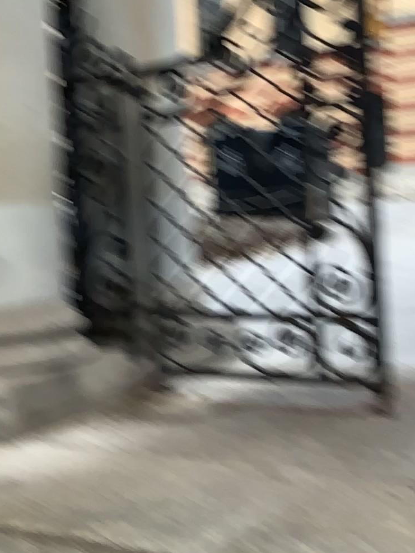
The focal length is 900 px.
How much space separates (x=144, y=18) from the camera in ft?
10.8

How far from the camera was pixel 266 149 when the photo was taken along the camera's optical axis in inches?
108

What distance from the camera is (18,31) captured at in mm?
2709

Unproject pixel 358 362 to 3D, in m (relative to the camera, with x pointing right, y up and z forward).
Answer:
(0.46, -0.26, 2.73)

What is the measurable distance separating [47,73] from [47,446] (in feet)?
3.80

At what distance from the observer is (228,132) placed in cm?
282

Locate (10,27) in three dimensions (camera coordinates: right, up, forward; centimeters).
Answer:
(-60, 75, 269)

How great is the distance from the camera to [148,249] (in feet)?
11.0

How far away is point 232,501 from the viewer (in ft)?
6.28

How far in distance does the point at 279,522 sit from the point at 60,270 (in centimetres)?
135

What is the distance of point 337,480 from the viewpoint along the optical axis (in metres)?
2.00

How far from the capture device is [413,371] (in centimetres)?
307

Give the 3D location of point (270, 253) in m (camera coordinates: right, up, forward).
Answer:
(0.20, 0.07, 2.79)

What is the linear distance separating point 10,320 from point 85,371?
14.6 inches

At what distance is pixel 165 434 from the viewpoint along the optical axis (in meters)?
2.47
